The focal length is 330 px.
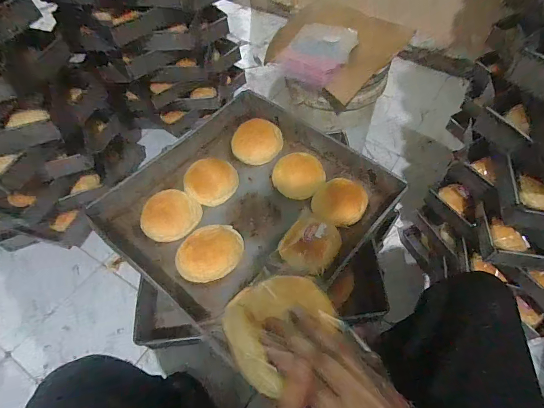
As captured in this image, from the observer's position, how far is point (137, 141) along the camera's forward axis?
119.8 cm

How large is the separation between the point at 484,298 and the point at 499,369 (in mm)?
94

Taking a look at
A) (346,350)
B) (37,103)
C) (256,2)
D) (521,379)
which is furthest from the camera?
(256,2)

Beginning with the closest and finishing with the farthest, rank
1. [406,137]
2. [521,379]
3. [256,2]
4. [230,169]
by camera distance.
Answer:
[521,379]
[230,169]
[406,137]
[256,2]

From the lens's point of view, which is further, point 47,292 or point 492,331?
point 47,292

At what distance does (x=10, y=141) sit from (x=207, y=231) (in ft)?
1.963

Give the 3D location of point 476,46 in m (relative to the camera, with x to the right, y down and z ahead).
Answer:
(0.798, -0.614, 1.208)

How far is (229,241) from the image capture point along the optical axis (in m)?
0.562

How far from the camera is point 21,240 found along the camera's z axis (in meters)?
1.062

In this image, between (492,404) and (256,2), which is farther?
(256,2)

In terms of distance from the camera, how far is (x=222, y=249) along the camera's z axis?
0.551m

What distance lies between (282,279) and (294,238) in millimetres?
233

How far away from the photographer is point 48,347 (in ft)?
3.014

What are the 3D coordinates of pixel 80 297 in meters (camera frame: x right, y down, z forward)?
(-0.533, 0.264, 0.989)

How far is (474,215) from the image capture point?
0.722 meters

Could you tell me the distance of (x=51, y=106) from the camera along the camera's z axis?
87.8 cm

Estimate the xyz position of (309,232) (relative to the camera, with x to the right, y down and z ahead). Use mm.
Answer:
(62, 46, 532)

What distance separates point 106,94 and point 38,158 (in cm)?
30.2

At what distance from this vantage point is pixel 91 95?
1.022 meters

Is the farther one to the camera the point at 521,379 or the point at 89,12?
the point at 89,12

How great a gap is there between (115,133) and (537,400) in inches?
46.76

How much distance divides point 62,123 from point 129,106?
0.273 meters

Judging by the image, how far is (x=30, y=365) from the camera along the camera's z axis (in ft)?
2.928
